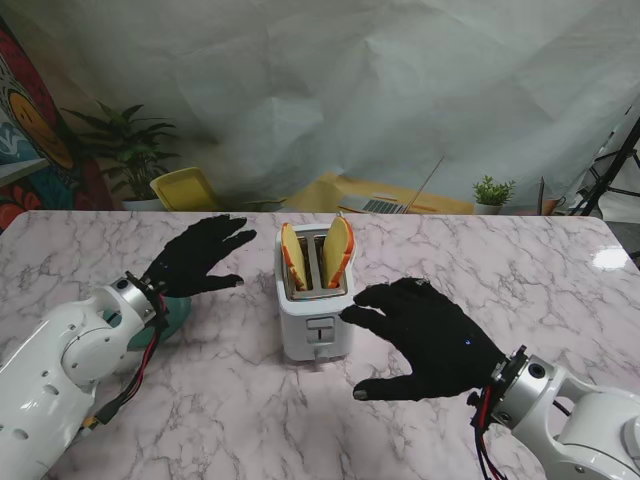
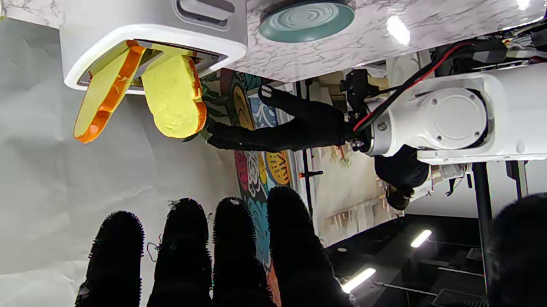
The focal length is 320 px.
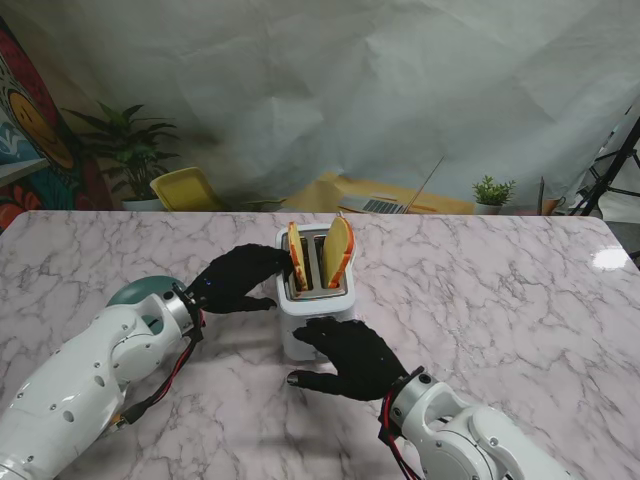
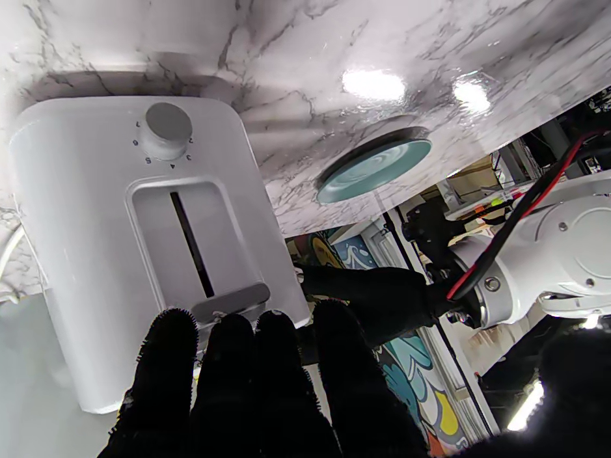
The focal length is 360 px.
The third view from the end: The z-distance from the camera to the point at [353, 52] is 898 millimetres.
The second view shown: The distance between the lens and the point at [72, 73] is 315 millimetres.
